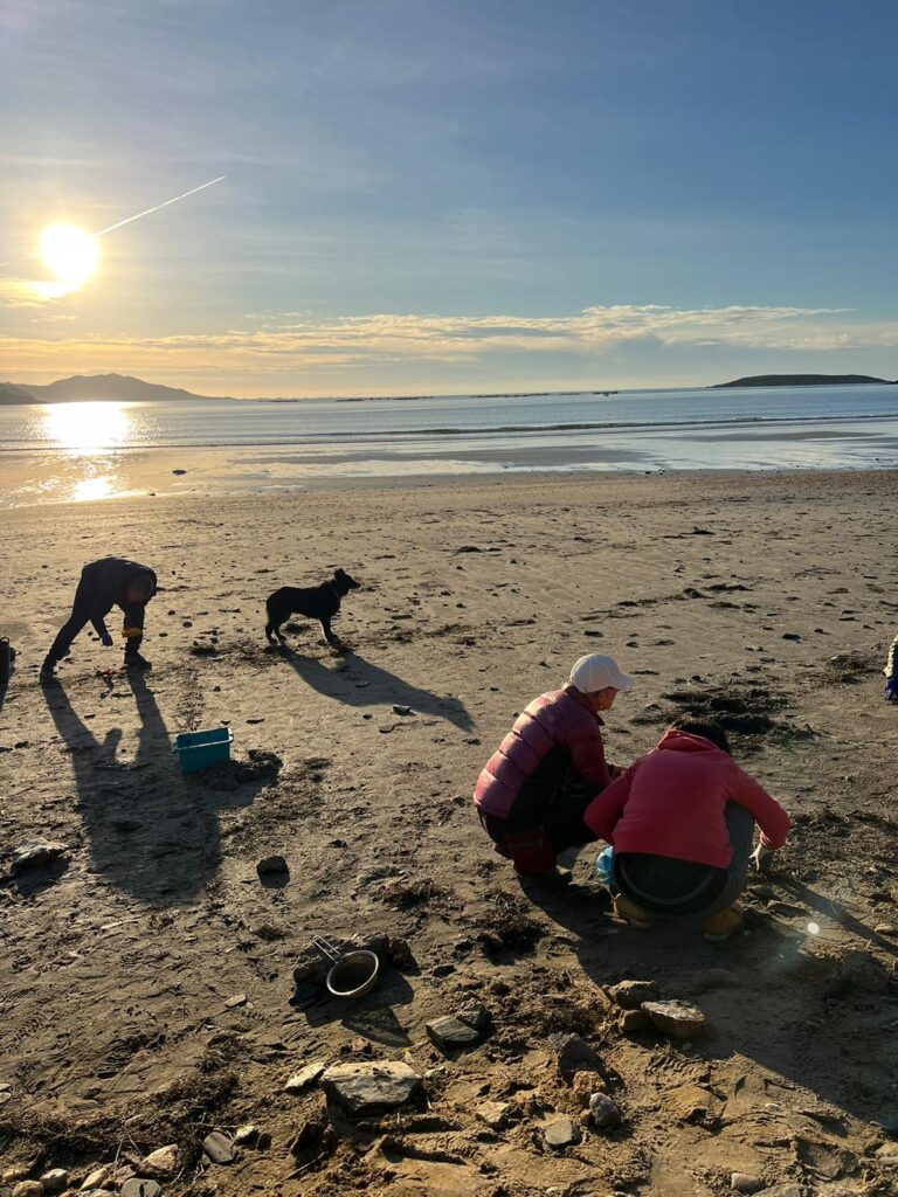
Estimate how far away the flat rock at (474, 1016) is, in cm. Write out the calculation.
Opposite edges: (457, 1010), (489, 1031)
Physical size ~ 17.1 cm
Size in pixels = sqrt((489 - 457)**2 + (1031 - 1010)**2) = 38 px
Focal length ~ 900 px
Distance from the camera = focal length * physical size / size in pixels = 900 * 17.1 / 38 = 405.0 cm
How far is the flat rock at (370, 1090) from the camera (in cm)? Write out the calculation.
Opposite edges: (320, 1085), (422, 1078)
Physical size ~ 39.4 cm
Size in pixels = sqrt((422 - 320)**2 + (1085 - 1078)**2) = 102 px
Distance from the camera = focal length * physical size / size in pixels = 900 * 39.4 / 102 = 347.6 cm
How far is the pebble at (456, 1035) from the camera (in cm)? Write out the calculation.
Opposite edges: (427, 1036), (478, 1030)
Physical size ~ 22.3 cm
Size in pixels = sqrt((478 - 427)**2 + (1036 - 1030)**2) = 51 px
Distance from the camera = focal length * physical size / size in pixels = 900 * 22.3 / 51 = 393.5 cm
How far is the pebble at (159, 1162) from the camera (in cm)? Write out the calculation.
Opposite edges: (141, 1161), (179, 1161)
Physical size ~ 13.9 cm
Size in pixels = 179 - 141 = 38 px
Distance from the camera = focal length * physical size / size in pixels = 900 * 13.9 / 38 = 329.2 cm
